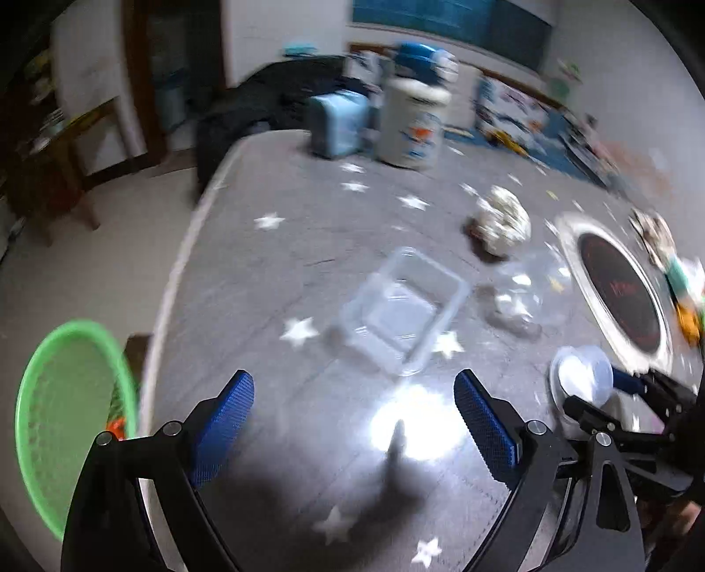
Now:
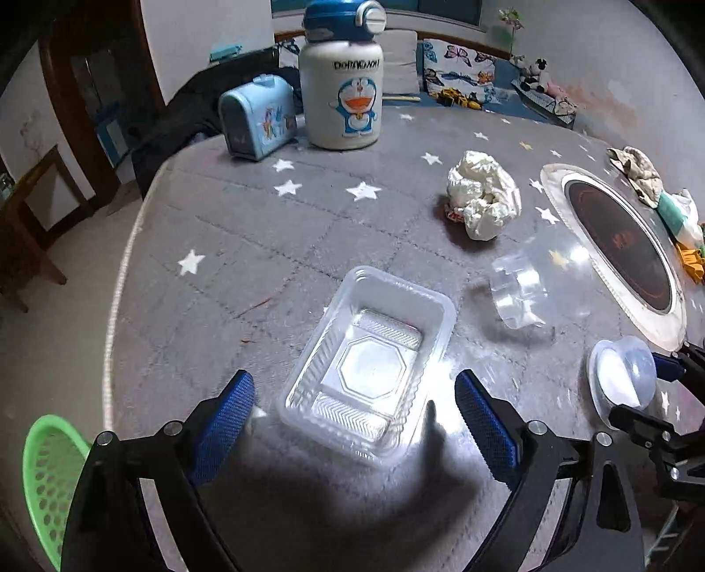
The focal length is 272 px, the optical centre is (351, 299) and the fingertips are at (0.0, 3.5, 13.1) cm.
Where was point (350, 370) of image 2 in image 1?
[385, 317]
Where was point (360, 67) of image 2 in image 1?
[429, 104]
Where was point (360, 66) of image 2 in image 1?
[429, 103]
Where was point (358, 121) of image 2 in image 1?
[418, 147]
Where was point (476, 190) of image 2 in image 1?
[498, 217]
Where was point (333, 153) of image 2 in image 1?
[392, 167]
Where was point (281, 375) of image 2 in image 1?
[335, 311]
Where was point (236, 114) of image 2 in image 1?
[324, 118]
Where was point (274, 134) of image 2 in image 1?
[349, 142]
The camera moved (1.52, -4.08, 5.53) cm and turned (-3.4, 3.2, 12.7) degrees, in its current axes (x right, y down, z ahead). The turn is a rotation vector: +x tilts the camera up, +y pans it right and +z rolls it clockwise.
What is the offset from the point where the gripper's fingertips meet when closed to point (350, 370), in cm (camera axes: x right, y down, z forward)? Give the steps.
Match in image 1: (385, 317)
Lens distortion: small
Without the rotation = (385, 317) rotated by (3.4, -3.2, -12.7) degrees = (371, 295)
Parallax in y = 295 - 370 = -75 px
Pixels from centre = 295 - 299 = -4 px
Depth = (focal length * move down - pixels from centre * move ahead) / parallax = (272 * (-4.08) - (-4) * 5.53) / (-75) = (-1109.76 - (-22.12)) / (-75) = -1087.64 / (-75) = 14.5 cm
Right of the camera = (x - centre x) * depth / focal length = (350 - 351) * 14.5 / 272 = -0.1 cm
Down from the camera = (y - centre y) * depth / focal length = (370 - 299) * 14.5 / 272 = 3.8 cm
From the fingertips = (right, down, depth) - fingertips = (-0.1, 3.8, 14.5) - (0.0, 3.5, 13.1) = (-0.1, 0.3, 1.4) cm
Between the fingers? maybe
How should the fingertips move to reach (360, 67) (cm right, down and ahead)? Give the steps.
Match in image 1: (429, 104)
Lens distortion: too large to triangulate
Depth ≈ 18.0 cm
Right of the camera ≈ 0.8 cm
Down from the camera ≈ -21.2 cm
From the fingertips = (right, down, depth) - fingertips = (0.8, -21.2, 18.0) - (0.0, 3.5, 13.1) = (0.8, -24.7, 4.9) cm
Between the fingers? no
